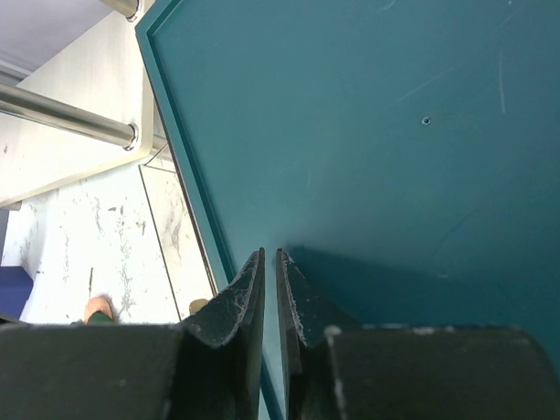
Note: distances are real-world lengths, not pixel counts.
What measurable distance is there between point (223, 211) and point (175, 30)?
120 mm

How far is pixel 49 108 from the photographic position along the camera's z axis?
0.31m

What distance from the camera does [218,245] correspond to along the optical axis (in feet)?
0.56

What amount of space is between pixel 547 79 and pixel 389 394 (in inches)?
4.54

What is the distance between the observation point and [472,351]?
0.03 meters

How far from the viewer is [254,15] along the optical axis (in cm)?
17.7

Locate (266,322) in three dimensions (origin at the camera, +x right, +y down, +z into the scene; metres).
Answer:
(-0.006, 0.048, 0.151)

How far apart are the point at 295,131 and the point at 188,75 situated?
0.09 metres

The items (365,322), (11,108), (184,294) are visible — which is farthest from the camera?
(184,294)

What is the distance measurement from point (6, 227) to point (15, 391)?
0.87 m

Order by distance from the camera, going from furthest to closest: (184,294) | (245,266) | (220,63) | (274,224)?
(184,294)
(220,63)
(274,224)
(245,266)

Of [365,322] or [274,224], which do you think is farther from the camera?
[274,224]

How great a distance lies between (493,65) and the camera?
115mm

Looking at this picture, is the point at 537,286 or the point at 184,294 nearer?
the point at 537,286

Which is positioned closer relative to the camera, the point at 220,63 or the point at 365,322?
the point at 365,322

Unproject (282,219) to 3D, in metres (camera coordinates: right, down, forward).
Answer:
(0.001, 0.004, 0.155)

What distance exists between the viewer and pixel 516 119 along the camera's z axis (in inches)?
4.33

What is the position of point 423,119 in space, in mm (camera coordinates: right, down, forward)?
(51, -32, 126)

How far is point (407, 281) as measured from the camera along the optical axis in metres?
0.12

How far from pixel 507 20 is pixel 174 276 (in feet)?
1.27

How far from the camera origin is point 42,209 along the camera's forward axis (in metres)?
0.63

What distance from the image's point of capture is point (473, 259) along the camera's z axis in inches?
4.44

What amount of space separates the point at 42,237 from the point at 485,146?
27.54 inches
